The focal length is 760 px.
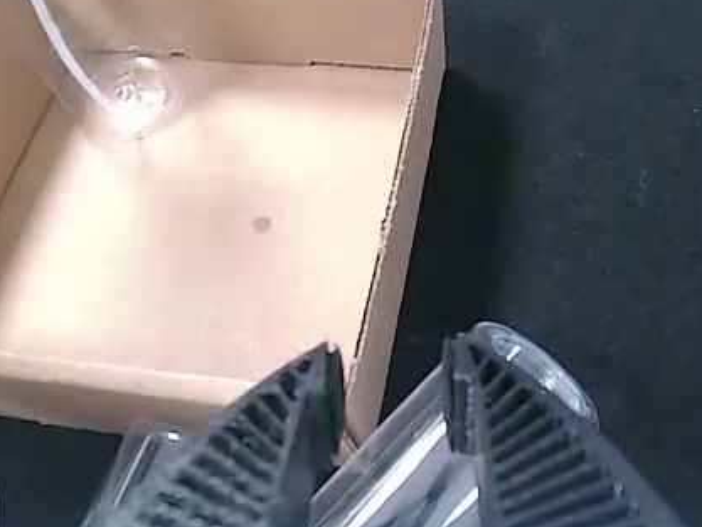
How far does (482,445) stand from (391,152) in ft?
0.544

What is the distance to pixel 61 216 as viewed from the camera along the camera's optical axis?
0.895 ft

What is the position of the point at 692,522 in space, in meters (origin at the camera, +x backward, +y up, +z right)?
(-0.188, -0.066, 0.086)

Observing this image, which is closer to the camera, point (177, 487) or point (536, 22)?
point (177, 487)

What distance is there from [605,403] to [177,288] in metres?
0.136

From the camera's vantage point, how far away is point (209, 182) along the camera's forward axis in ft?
0.878

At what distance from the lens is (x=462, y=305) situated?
0.228m

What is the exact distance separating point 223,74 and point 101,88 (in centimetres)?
4.4

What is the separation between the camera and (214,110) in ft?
0.928

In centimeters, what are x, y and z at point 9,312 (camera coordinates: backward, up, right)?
(-25.8, -1.6, -11.0)

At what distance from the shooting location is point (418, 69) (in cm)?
20.7

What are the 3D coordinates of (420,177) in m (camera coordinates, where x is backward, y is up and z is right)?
(-0.239, 0.027, 0.022)

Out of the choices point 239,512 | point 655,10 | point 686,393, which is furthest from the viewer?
point 655,10

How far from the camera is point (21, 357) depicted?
0.614ft

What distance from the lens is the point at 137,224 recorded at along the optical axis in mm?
265

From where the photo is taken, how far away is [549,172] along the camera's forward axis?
245 mm

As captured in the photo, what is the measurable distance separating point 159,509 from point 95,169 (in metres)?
0.203

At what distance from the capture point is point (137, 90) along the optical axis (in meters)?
0.291

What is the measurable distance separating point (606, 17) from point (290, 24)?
0.114 meters

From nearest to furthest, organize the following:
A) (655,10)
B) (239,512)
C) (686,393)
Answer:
1. (239,512)
2. (686,393)
3. (655,10)

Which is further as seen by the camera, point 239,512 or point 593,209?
point 593,209

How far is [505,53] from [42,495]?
20.7cm

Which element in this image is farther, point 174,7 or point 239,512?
point 174,7
